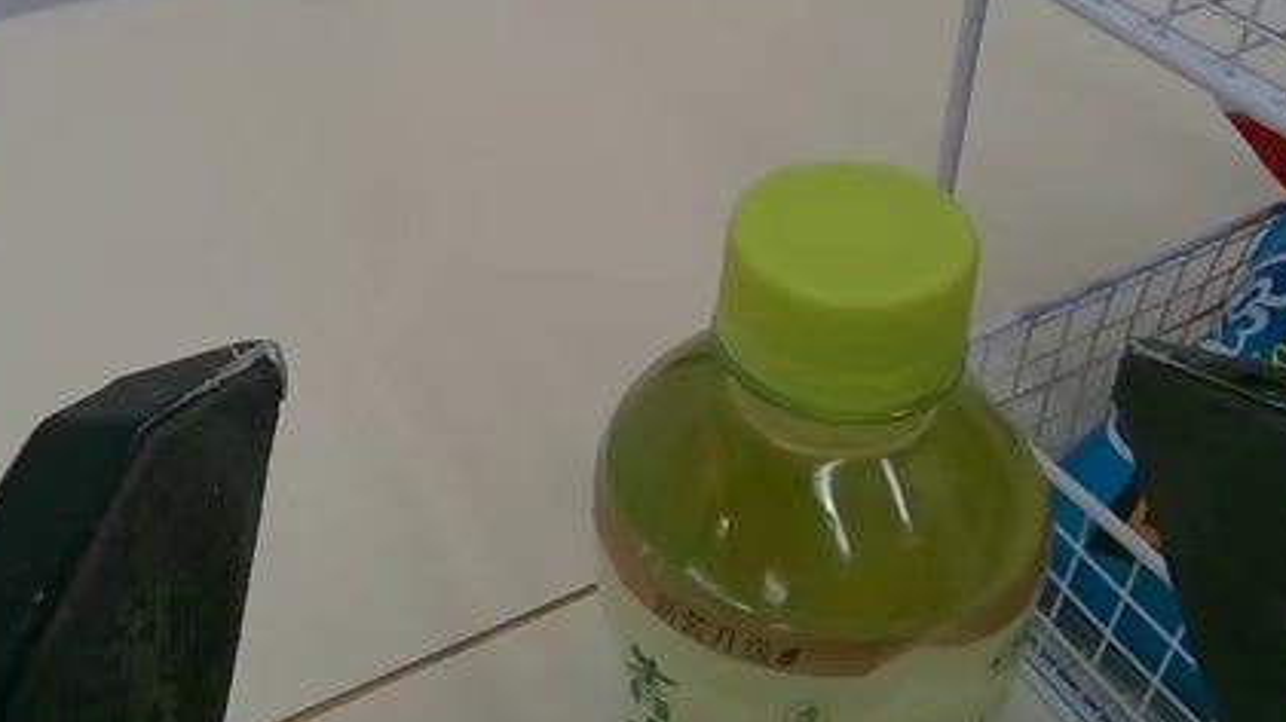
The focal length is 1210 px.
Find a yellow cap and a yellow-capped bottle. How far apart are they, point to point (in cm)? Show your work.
Yellow cap: at (849, 255), depth ≈ 13.6 cm
Yellow-capped bottle: at (822, 515), depth ≈ 14.7 cm
Gap in the image plane ≈ 3.2 cm
Depth gap = 14.7 - 13.6 = 1.1 cm
Total distance = √(gap in the image plane² + depth gap²) = √(3.2² + 1.1²) = 3.4 cm
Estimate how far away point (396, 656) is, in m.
0.279
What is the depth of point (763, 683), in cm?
15.0
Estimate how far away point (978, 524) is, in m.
0.150
